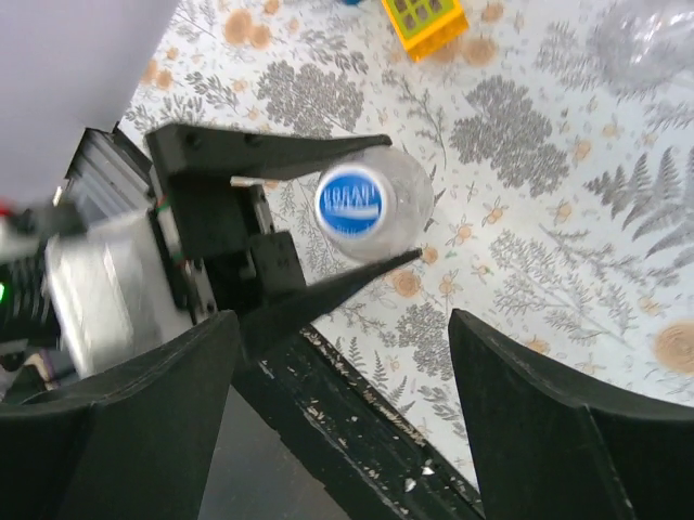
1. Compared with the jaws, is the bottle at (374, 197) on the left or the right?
right
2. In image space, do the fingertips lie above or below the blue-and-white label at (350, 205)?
below
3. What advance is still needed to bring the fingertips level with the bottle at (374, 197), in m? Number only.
0.040
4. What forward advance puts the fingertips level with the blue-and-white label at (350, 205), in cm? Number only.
4.0
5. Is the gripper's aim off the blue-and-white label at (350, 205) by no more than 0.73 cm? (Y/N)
N
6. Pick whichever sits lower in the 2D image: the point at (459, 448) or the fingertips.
the point at (459, 448)
